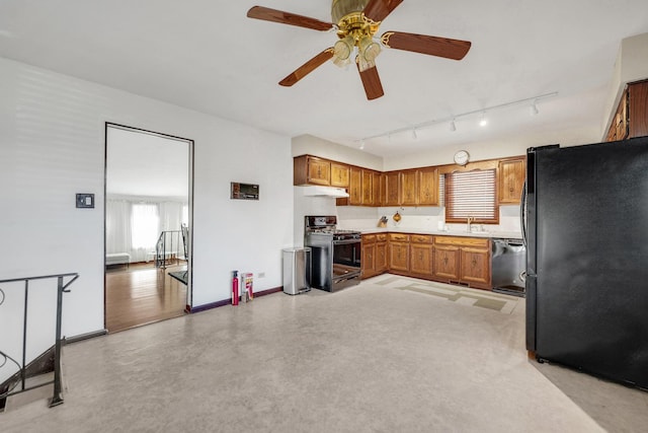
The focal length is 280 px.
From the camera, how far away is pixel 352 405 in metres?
1.89

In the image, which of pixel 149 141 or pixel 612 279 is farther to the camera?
pixel 149 141

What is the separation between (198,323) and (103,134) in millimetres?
2392

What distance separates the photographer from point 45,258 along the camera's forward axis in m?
2.67

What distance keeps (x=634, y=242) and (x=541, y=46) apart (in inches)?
67.3

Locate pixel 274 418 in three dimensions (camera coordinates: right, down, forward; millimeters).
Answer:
(-315, 1294, 1770)

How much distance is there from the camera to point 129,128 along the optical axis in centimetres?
321

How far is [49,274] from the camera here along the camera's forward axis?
2672 millimetres

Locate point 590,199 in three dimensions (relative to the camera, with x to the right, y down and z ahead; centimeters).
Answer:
(217, -14, 224)

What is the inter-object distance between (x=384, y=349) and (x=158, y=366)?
2.04m

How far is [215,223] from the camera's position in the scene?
3.94 meters

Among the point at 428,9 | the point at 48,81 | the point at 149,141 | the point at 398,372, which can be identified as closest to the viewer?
the point at 428,9

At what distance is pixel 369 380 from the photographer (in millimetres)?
2166

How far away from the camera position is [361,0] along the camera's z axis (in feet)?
4.89

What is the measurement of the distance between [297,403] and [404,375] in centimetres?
90

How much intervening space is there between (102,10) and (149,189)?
299 inches

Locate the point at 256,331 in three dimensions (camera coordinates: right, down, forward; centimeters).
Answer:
(-76, 129, 311)

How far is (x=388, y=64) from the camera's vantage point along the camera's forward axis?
8.45 feet

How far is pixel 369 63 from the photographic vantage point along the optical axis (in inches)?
71.7

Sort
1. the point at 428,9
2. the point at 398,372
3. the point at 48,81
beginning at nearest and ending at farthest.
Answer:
the point at 428,9
the point at 398,372
the point at 48,81

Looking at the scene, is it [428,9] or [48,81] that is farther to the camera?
[48,81]

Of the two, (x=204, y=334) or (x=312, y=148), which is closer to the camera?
(x=204, y=334)

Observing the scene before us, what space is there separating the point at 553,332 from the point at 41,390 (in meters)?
4.37
